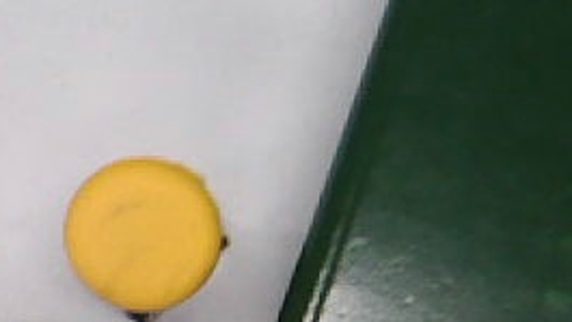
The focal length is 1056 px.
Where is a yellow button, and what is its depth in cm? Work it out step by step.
Location: (145, 234)
Opposite edges: (90, 177), (201, 288)
Size in pixels = √((201 − 90)² + (288 − 177)²) = 157 px
Actual size ≈ 3.9 cm
Distance from the camera = focal length × actual size / size in pixels = 1056 × 3.9 / 157 = 26.2 cm
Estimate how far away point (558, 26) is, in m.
0.275
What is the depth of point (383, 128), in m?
0.270
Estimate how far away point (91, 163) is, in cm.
33.4
